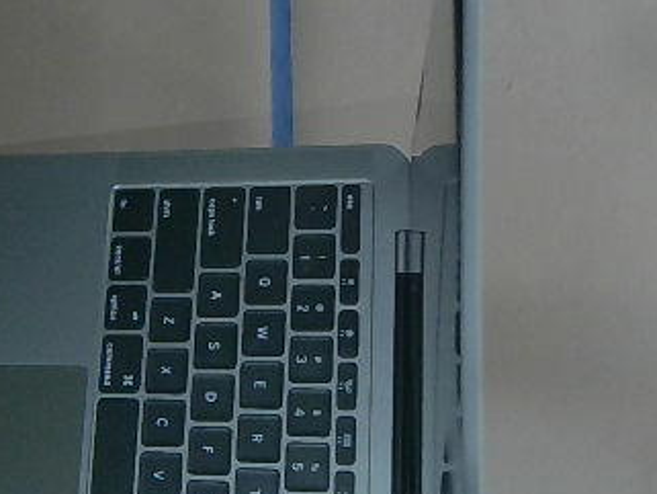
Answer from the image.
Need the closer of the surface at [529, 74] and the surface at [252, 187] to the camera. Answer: In the depth comparison of the surface at [529, 74] and the surface at [252, 187], the closer one is the surface at [252, 187].
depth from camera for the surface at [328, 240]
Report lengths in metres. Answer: From the viewpoint of this photo, the surface at [328, 240] is 0.372 metres away.
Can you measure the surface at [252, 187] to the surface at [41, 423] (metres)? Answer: Measured in 3D, the distance from the surface at [252, 187] to the surface at [41, 423] is 0.122 metres.
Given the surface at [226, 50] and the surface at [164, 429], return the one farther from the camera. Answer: When the surface at [226, 50] and the surface at [164, 429] are compared by camera distance, the farther is the surface at [226, 50].
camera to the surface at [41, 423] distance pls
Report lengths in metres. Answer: The range from the camera to the surface at [41, 423] is 0.385 metres.
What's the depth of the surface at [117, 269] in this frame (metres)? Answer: The surface at [117, 269] is at a depth of 0.389 metres.
